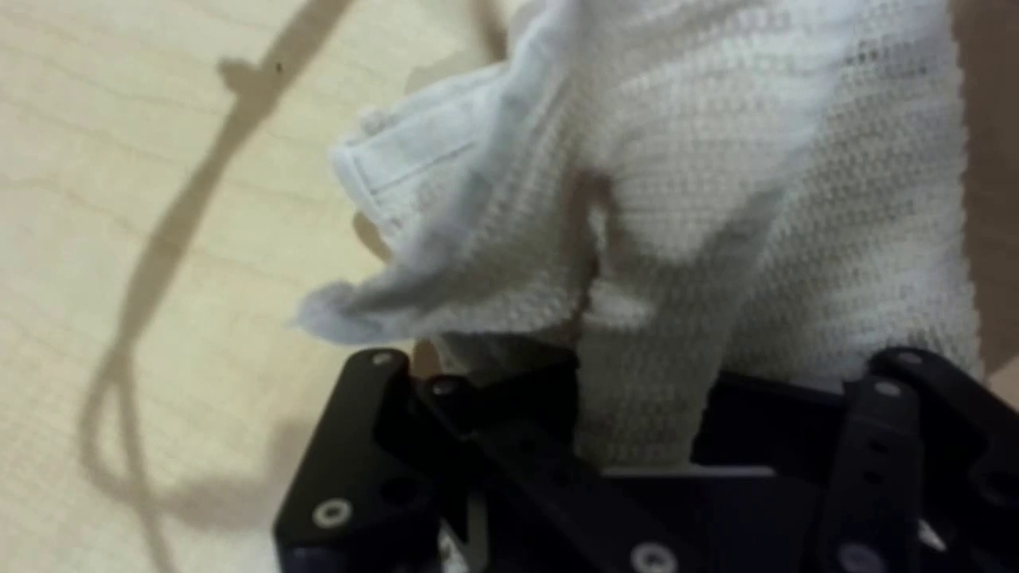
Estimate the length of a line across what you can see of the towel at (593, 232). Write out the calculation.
Physical span ≈ 13.6 cm
Endpoints: (380, 232), (961, 232)
Apparent span = 961 − 380 = 581 px
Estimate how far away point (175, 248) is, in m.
0.162
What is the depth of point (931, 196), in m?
0.129
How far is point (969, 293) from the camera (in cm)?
13.5
